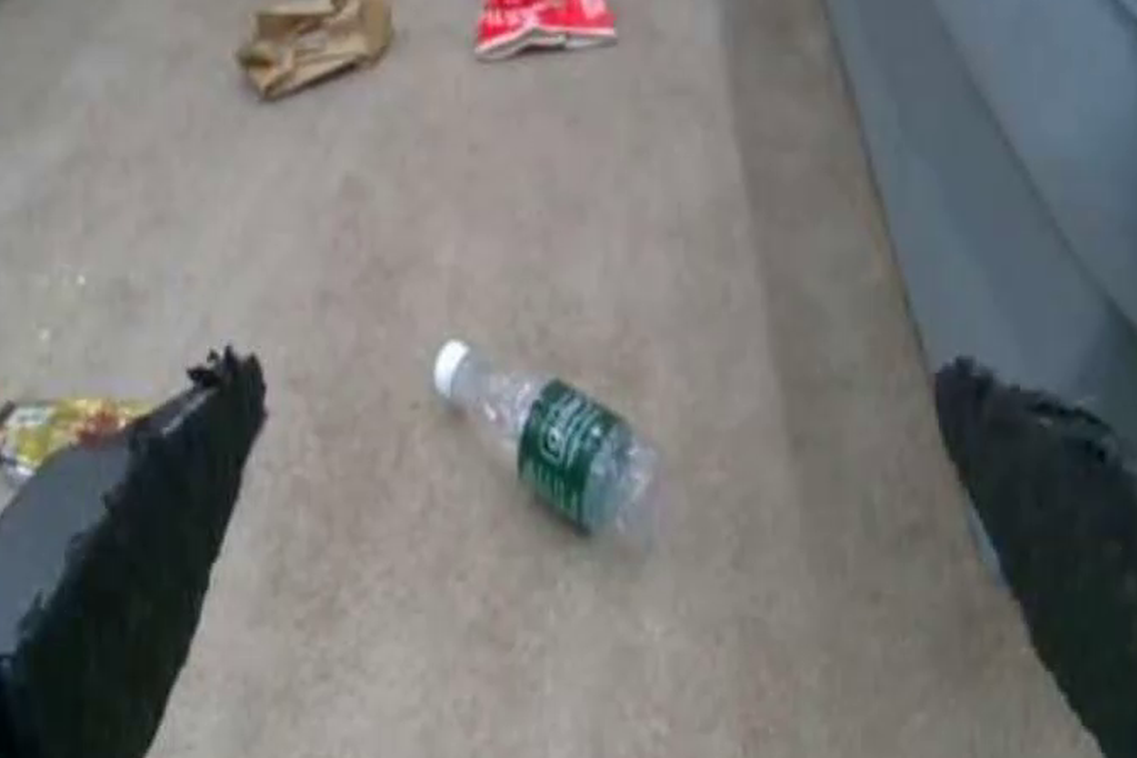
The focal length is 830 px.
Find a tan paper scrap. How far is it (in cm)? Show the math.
Position in the image: (312, 39)
Edge pixels: (241, 70), (386, 5)
Size in the image = sqrt((386 - 241)**2 + (70 - 5)**2) = 159 px
Physical size ~ 17.7 cm
Distance from the camera = focal length * physical size / size in the image = 830 * 17.7 / 159 = 92.4 cm
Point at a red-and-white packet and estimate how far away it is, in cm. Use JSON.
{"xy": [546, 2], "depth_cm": 98.0}
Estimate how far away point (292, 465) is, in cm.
60.4
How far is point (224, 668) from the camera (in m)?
0.507
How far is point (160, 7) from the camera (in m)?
1.069
